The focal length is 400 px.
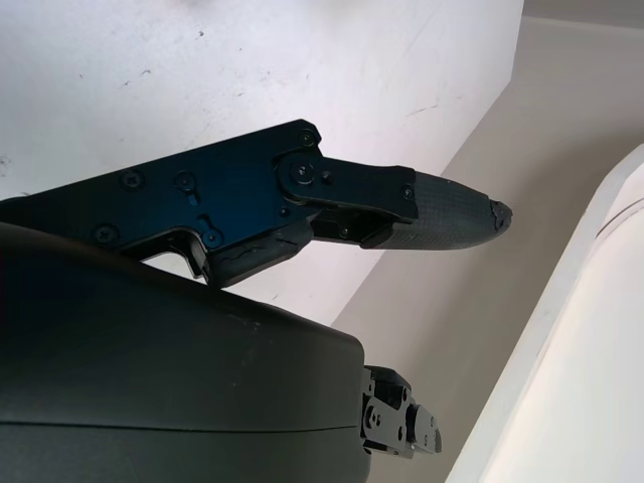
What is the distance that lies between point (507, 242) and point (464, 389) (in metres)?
0.291

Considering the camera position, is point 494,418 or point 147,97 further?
point 494,418

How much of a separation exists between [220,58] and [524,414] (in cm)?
68.7

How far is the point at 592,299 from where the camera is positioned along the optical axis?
737mm

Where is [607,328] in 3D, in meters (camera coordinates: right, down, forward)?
(0.501, 0.156, 0.709)

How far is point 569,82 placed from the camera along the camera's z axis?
2.899 feet

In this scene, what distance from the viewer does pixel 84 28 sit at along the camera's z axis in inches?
8.69

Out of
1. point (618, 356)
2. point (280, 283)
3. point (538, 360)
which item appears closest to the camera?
point (280, 283)

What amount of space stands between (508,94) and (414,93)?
0.452 m

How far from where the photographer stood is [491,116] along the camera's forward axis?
0.877 m

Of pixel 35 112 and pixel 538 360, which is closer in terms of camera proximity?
pixel 35 112

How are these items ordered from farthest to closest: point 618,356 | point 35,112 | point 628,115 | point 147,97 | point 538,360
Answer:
point 628,115, point 618,356, point 538,360, point 147,97, point 35,112

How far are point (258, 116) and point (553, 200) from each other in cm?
66.4

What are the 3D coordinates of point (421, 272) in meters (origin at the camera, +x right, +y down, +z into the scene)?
(0.175, 0.057, 0.762)

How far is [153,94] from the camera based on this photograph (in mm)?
269

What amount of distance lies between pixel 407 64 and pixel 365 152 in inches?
4.93

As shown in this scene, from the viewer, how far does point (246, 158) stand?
8.4 centimetres

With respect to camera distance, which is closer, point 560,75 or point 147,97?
point 147,97

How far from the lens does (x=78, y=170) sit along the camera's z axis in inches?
9.85

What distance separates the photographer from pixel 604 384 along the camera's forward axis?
666 mm

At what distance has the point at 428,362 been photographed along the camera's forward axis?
2.289 feet

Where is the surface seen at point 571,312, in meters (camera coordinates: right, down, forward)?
(0.444, 0.129, 0.724)

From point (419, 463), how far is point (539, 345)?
271mm
